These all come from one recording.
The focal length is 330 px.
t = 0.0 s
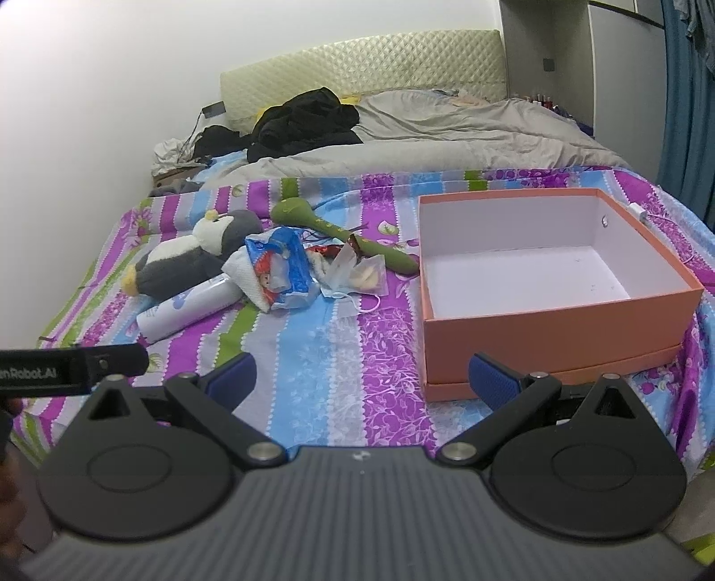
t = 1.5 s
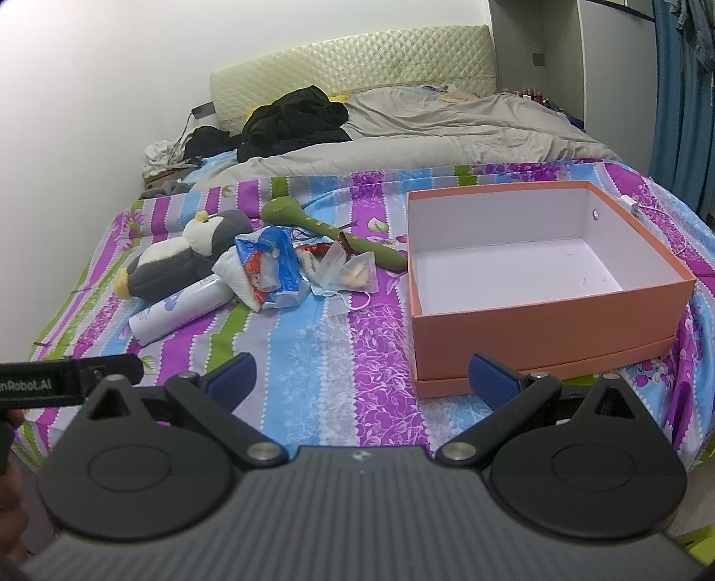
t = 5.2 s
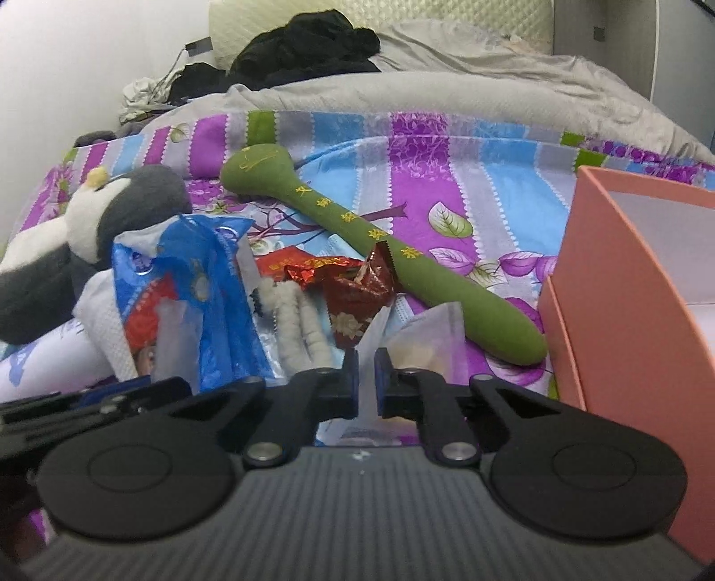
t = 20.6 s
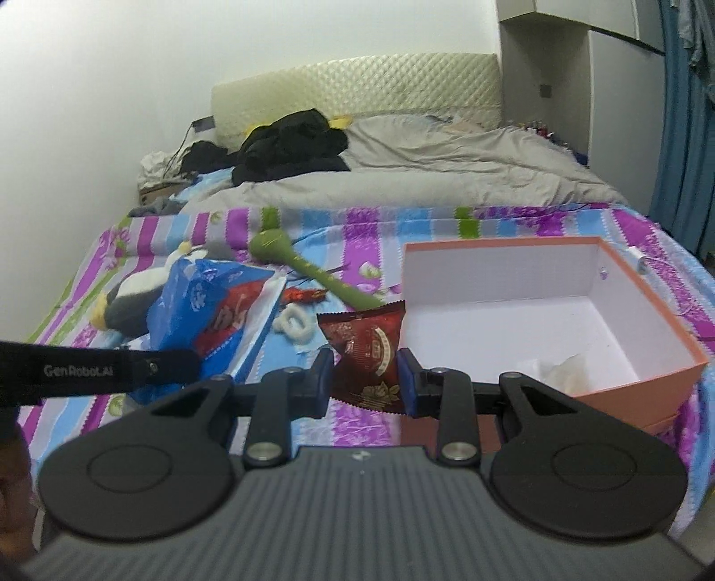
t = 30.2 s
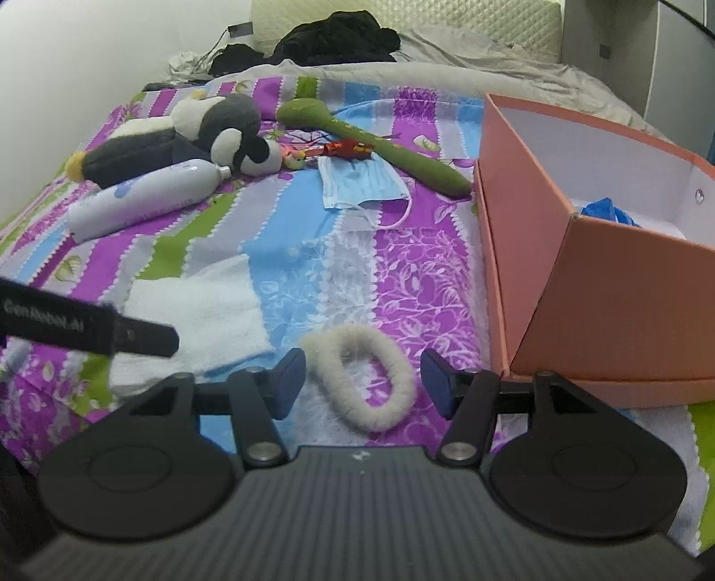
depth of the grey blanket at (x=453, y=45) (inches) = 33.8
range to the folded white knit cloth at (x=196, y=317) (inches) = 9.0
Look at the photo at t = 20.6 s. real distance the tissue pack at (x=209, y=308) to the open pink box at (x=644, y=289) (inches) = 18.9
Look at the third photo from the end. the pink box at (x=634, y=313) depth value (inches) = 4.1
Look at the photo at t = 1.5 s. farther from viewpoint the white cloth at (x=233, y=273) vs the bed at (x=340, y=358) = white cloth
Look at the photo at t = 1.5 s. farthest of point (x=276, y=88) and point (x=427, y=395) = point (x=276, y=88)
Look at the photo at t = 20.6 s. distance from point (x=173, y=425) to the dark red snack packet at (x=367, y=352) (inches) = 4.1
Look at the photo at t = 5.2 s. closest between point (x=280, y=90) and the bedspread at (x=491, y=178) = bedspread at (x=491, y=178)
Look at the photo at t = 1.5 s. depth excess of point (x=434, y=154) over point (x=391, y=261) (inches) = 9.3
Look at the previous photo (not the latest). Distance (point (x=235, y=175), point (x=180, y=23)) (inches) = 62.0
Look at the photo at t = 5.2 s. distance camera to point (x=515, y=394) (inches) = 3.3
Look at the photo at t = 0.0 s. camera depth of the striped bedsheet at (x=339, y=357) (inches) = 16.8
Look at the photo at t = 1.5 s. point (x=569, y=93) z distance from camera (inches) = 60.1
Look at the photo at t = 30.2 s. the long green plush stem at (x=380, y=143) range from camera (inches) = 17.0
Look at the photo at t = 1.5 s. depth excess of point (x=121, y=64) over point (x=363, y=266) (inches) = 29.7
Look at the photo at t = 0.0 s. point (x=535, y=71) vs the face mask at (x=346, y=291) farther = point (x=535, y=71)
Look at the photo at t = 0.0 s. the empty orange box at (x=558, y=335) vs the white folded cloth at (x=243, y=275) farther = white folded cloth
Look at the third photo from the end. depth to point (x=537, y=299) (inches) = 9.2
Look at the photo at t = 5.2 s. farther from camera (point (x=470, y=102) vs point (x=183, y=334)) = point (x=470, y=102)
